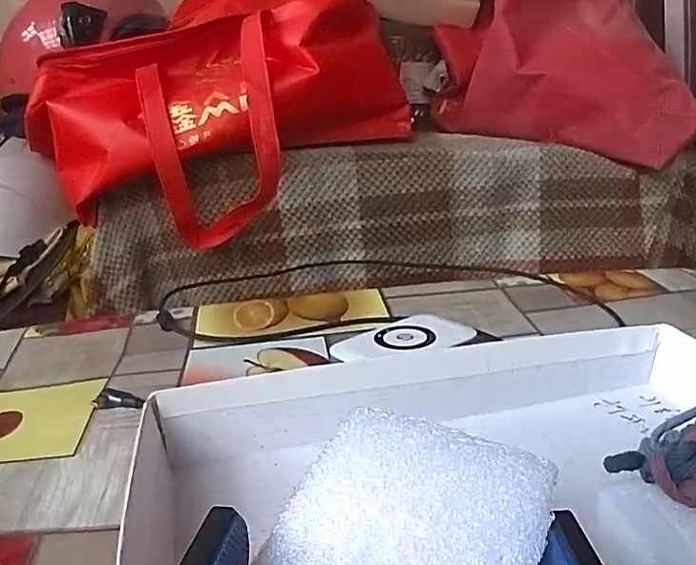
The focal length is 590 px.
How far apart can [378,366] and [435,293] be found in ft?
0.724

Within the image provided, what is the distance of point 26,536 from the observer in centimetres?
22.4

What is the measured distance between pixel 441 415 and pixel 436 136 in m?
0.449

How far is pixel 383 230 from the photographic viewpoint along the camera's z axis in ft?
2.019

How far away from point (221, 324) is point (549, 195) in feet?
1.202

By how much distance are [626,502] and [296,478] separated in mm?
149

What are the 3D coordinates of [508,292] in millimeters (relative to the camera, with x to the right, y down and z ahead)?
(137, 7, 493)

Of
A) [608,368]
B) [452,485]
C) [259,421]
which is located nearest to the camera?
[452,485]

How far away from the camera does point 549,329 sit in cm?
42.6

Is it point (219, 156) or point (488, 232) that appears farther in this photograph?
point (488, 232)

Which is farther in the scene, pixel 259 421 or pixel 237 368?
pixel 237 368

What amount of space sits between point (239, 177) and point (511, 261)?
303mm

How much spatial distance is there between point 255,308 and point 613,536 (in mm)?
340

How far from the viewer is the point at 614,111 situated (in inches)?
22.13

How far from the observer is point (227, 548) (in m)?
0.098

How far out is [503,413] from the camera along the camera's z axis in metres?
0.301

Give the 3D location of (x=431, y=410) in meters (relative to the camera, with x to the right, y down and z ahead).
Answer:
(0.042, 0.065, 0.291)

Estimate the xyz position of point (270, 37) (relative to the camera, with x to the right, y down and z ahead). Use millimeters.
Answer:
(-78, -245, 548)

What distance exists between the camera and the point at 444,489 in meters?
0.110

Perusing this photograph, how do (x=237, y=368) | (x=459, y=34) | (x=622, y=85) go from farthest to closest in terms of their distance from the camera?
(x=459, y=34) → (x=622, y=85) → (x=237, y=368)

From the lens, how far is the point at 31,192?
64.7 centimetres

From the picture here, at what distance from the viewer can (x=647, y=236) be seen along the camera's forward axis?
1.960ft

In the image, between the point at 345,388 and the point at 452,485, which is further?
the point at 345,388
